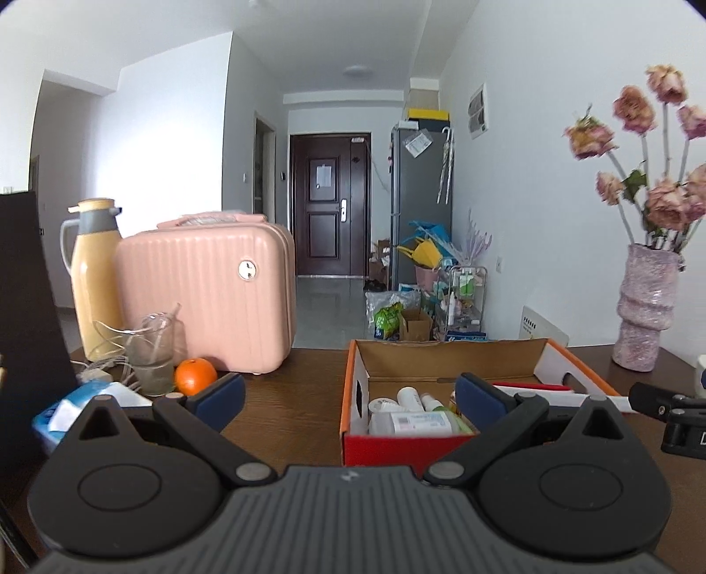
The camera depth at pixel (x=194, y=60) is 7 feet.
The distance from the camera to pixel (x=181, y=119) is 8 feet.
Compared with pixel (x=512, y=34), pixel (x=231, y=68) is farther from the lens by 4 feet.
distance from pixel (x=300, y=403) to pixel (x=194, y=60) is roughly 10 feet
From the camera, pixel (x=197, y=160) is more distant than pixel (x=300, y=403) by 7 feet.
The distance between the lens and pixel (x=439, y=194) is 9 feet.
